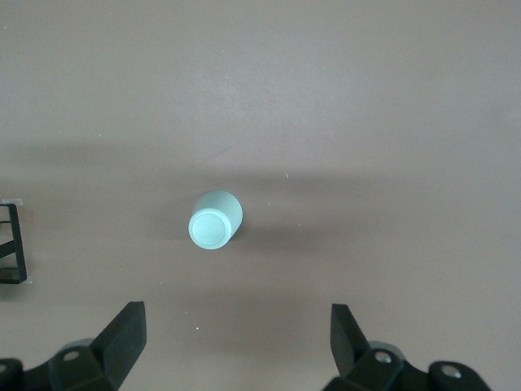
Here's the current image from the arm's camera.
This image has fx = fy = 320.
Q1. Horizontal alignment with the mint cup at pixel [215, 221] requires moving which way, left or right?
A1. Left.

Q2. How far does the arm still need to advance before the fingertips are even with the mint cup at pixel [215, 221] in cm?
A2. Approx. 24.1 centimeters.

